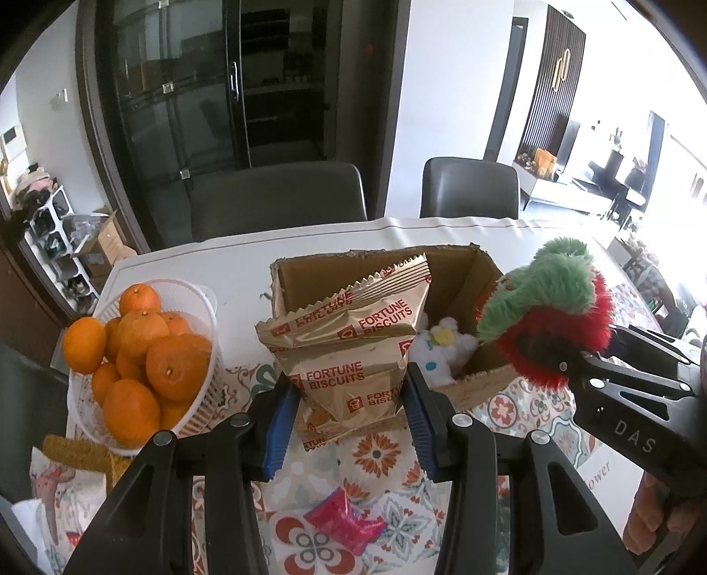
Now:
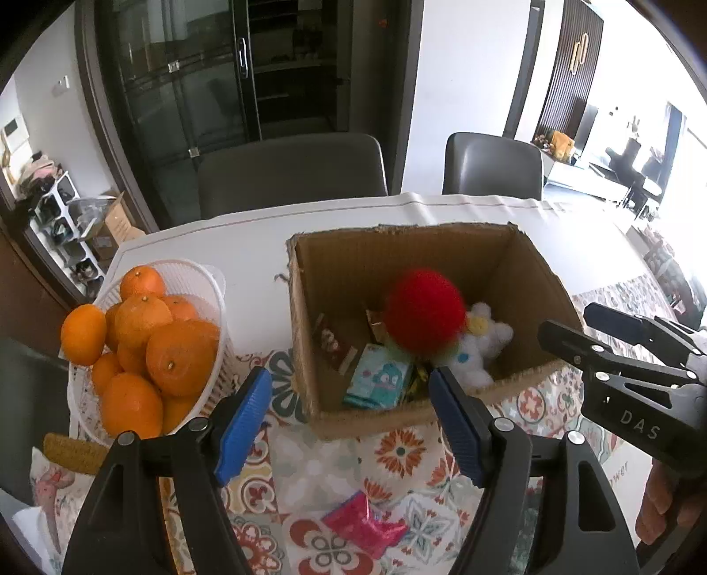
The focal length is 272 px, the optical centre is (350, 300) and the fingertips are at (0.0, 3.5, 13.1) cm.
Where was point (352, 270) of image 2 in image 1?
[328, 290]
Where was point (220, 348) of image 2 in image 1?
[212, 360]
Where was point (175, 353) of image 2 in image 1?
[173, 360]
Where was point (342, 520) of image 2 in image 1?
[323, 516]
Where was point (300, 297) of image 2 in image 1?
[282, 313]
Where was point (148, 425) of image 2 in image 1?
[147, 427]
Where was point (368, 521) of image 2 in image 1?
[346, 516]
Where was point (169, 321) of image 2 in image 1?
[166, 334]
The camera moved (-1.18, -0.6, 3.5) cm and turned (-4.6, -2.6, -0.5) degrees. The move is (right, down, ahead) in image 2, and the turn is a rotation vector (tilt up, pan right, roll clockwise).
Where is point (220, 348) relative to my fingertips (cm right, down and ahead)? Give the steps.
In image 1: (212, 360)
Lens distortion: too large to triangulate
Depth ≈ 23.8 cm
Right of the camera ≈ -12.5 cm
Down from the camera ≈ 4.6 cm
Offset = (right, down, depth) - fingertips = (-12.5, 4.6, 23.8) - (0.0, 3.5, 13.1) = (-12.5, 1.1, 10.7) cm
Between the fingers? no
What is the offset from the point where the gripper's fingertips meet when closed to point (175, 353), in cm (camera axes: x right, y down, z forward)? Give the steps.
In image 1: (173, 360)
Lens distortion: too large to triangulate
Depth ≈ 19.3 cm
Right of the camera ≈ -14.8 cm
Down from the camera ≈ 4.4 cm
Offset = (right, down, depth) - fingertips = (-14.8, 4.4, 19.3) - (0.0, 3.5, 13.1) = (-14.8, 0.9, 6.2) cm
Between the fingers? no
